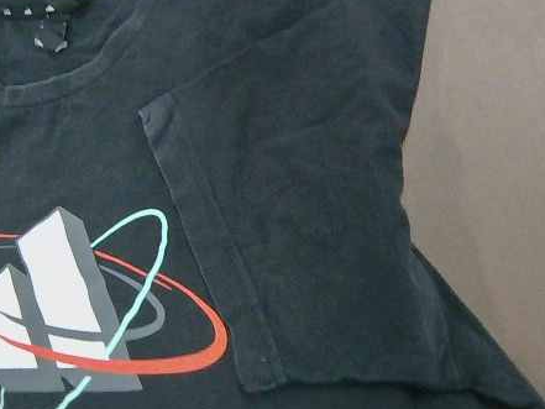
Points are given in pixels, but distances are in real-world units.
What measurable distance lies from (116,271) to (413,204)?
178 mm

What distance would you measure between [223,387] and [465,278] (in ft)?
0.450

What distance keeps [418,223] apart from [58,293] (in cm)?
22.0

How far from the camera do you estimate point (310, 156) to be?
1.042ft

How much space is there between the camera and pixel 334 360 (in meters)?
0.289

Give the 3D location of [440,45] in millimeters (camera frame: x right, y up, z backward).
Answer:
(92, 88, -318)

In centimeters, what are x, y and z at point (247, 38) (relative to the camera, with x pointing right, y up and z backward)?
(-1.5, 10.3, -35.1)

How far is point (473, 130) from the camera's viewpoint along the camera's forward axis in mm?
302

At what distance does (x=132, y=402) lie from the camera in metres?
0.321

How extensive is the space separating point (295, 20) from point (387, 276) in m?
0.163

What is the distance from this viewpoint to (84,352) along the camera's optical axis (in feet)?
1.109

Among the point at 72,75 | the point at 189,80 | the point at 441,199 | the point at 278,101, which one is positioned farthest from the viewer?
the point at 72,75

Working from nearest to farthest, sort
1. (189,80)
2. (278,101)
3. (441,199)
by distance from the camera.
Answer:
(441,199)
(278,101)
(189,80)

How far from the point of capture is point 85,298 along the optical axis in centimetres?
34.6

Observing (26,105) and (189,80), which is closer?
(189,80)

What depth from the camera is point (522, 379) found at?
266 millimetres

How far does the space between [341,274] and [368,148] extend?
6.8 cm

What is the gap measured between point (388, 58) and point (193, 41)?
126mm

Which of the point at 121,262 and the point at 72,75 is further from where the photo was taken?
the point at 72,75

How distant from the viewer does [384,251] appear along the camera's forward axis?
11.25 inches

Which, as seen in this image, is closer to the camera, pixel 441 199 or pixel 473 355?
pixel 473 355

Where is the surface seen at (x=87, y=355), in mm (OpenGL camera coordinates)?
(-110, -90, -337)

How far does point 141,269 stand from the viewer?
1.115 ft
